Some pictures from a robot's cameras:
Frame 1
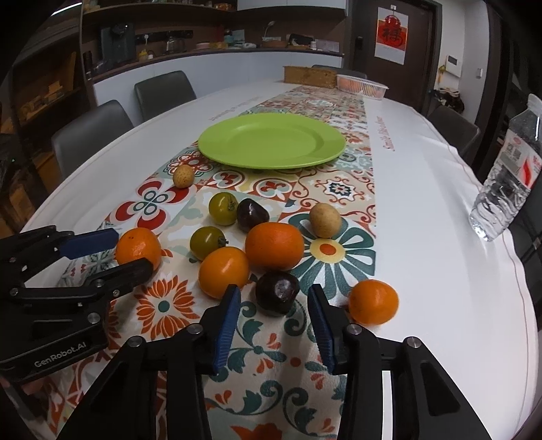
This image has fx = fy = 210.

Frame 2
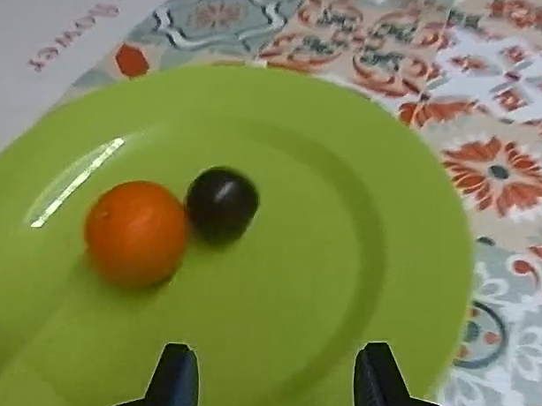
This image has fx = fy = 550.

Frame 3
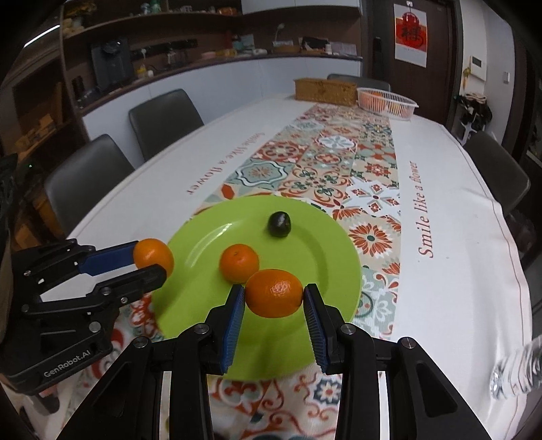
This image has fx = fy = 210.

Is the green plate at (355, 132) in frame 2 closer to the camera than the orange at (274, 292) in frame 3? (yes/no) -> No
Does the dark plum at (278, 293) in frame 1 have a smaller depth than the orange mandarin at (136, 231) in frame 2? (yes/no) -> Yes
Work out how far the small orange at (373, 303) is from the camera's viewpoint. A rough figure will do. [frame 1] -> 11 centimeters
